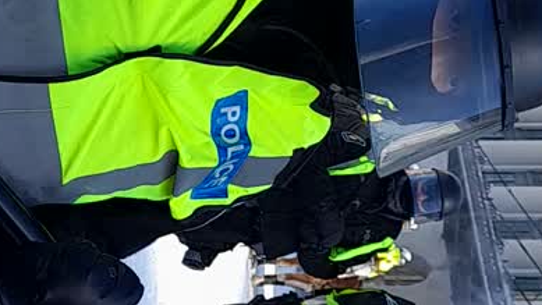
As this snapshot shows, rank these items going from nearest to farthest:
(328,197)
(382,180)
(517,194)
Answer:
(328,197)
(382,180)
(517,194)

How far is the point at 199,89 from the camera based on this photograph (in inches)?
84.9

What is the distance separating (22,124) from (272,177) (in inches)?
30.7

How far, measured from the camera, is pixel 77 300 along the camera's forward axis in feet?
7.23

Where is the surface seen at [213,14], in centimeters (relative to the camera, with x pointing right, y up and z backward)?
(-14, 34, -213)

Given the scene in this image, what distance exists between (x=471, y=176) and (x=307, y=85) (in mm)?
13137

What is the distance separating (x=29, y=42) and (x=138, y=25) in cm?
25

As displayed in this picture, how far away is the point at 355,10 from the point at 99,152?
2.53ft

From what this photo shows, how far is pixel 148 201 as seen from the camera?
2569 millimetres

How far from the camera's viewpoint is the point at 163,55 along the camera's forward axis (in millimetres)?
2071

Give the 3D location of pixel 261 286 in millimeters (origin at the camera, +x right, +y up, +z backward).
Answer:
(-100, -1374, -8851)

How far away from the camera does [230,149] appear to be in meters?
2.34

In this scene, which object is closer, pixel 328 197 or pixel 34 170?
pixel 34 170

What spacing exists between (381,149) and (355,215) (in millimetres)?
3186

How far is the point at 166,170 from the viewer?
2.39 m

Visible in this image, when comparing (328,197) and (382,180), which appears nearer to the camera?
(328,197)

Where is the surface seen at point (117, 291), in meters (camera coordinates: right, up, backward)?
(-0.41, -0.37, -2.31)

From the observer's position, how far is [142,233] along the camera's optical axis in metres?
2.60

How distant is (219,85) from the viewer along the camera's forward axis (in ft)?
7.12

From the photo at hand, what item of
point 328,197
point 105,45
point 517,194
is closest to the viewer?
point 105,45

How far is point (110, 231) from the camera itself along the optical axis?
256 centimetres

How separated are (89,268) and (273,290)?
6836mm

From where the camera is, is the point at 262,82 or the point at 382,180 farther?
the point at 382,180
